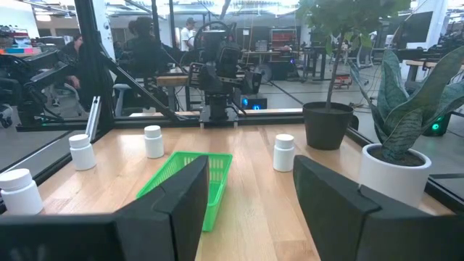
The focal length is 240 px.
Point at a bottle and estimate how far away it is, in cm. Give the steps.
Pixel: (83, 155)
Endpoints: (77, 135), (86, 169)
Size in the image = √((86 - 77)² + (169 - 135)²) = 35 px
Real size ≈ 7.5 cm
Distance = focal length · real size / size in the image = 240 · 7.5 / 35 = 51.4 cm
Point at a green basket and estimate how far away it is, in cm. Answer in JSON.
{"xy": [181, 158], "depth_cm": 42.8}
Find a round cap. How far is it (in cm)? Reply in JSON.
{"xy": [15, 178], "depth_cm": 34.3}
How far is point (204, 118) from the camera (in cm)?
76.3
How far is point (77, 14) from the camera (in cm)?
64.4
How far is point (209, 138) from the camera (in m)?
0.677
